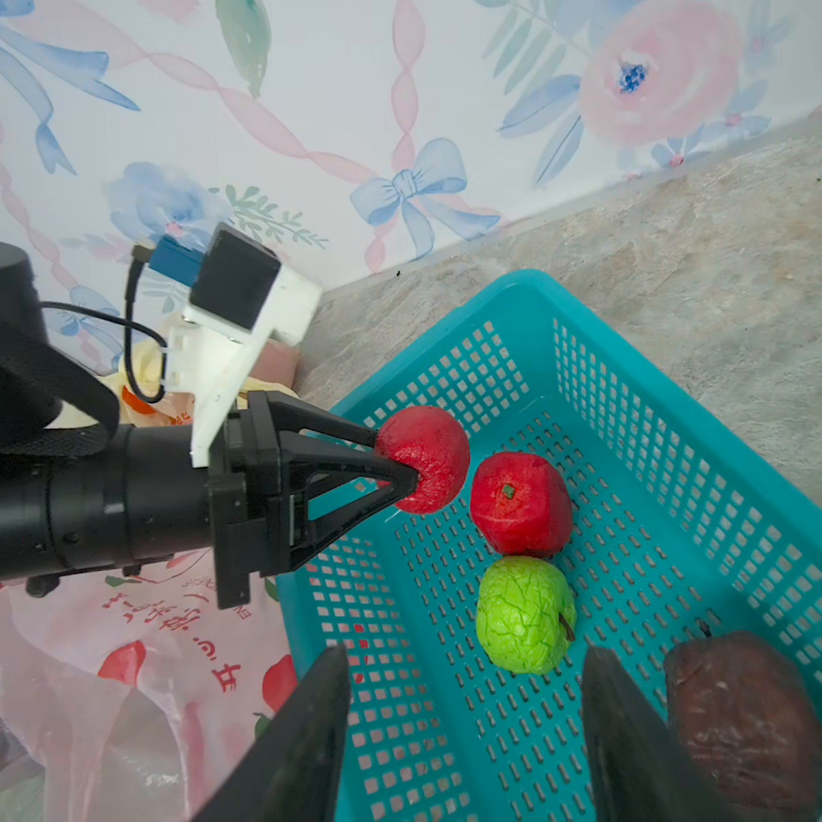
### If a person looks straight into the lens, is the dark fruit at pixel (x=742, y=711) on their right side relative to the green fruit at pixel (x=526, y=615)?
no

### On a mirror-reversed display of this view, which side of the green fruit at pixel (x=526, y=615) would the dark fruit at pixel (x=742, y=711) show up on, right or left?
left

